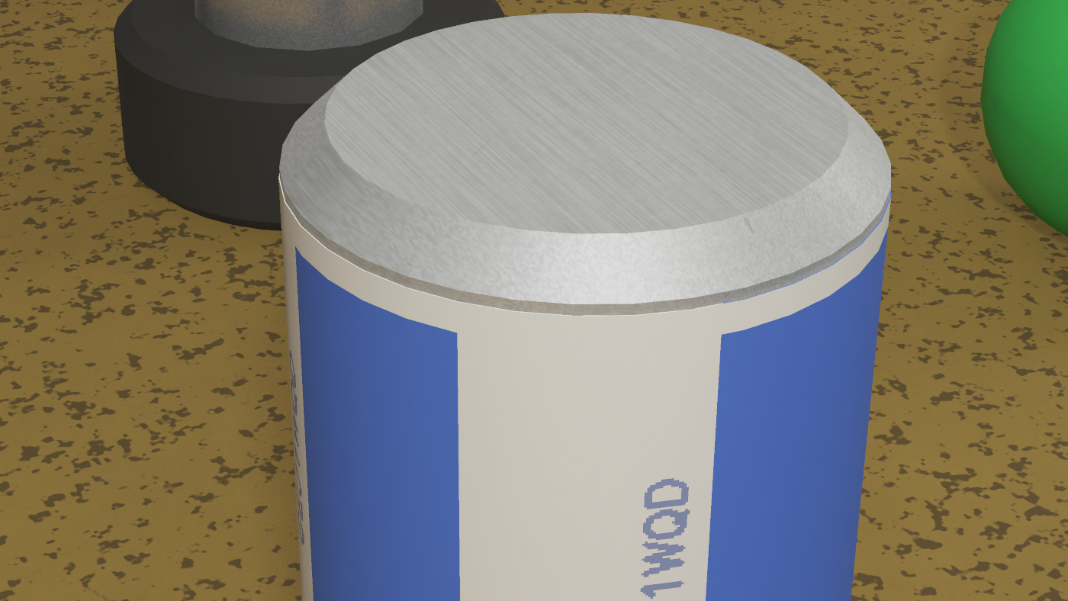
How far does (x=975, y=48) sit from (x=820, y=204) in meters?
0.380

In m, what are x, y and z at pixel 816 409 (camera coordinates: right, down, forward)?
(0.023, 0.009, 0.182)

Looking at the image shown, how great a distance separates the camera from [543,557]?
18.0 cm

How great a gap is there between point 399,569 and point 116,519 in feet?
0.620

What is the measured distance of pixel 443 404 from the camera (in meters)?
0.175

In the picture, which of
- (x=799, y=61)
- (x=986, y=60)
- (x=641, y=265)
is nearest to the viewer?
(x=641, y=265)

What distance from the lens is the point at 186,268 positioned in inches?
17.39

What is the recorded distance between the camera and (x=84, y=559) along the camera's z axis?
0.356 m

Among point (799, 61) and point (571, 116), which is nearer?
point (571, 116)

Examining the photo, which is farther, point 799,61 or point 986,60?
point 799,61

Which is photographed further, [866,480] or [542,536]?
[866,480]

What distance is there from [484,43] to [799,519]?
0.052 m

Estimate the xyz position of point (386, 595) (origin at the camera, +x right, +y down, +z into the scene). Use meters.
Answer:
(-0.013, 0.025, 0.189)

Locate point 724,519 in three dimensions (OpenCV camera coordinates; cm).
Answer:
(1.6, 1.8, 18.1)

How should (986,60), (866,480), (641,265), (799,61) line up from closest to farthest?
(641,265)
(866,480)
(986,60)
(799,61)

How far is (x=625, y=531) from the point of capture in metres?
0.178

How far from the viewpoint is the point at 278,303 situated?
430 millimetres

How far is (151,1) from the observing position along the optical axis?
47.3cm

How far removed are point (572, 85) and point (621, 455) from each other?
37mm

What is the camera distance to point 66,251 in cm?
44.7

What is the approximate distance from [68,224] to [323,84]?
64mm

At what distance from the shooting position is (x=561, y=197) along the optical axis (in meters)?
0.175

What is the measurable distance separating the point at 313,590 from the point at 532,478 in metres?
0.034
